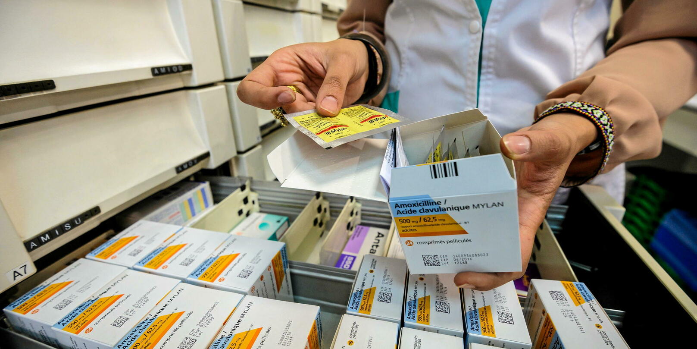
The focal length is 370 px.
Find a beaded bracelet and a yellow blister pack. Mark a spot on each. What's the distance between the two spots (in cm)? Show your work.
Beaded bracelet: pixel (599, 124), depth ≈ 27.0 cm
Yellow blister pack: pixel (345, 124), depth ≈ 25.2 cm
Offset across the image ≈ 18.5 cm
Depth offset = 27.0 - 25.2 = 1.8 cm
Straight-line distance = sqrt(offset across the image^2 + depth offset^2) = sqrt(18.5^2 + 1.8^2) = 18.6 cm
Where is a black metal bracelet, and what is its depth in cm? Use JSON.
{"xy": [372, 66], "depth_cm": 38.0}
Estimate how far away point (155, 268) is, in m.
0.32
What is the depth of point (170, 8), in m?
0.41
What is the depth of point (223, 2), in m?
0.48
